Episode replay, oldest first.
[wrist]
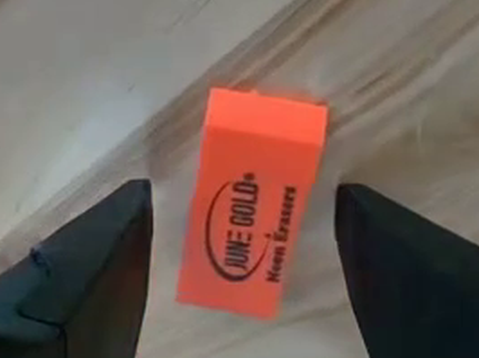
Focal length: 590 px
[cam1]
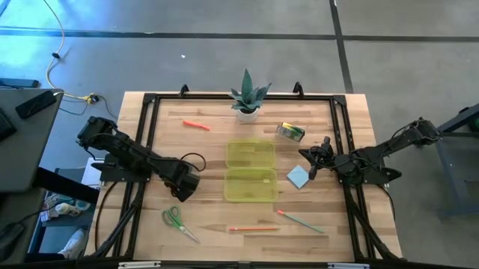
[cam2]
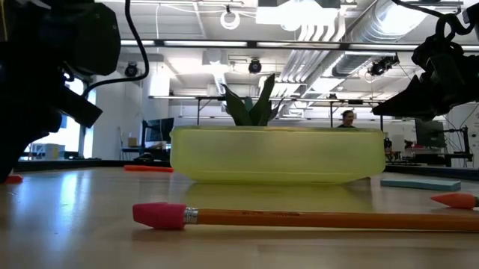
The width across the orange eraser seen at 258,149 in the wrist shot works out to 2.0 centimeters.
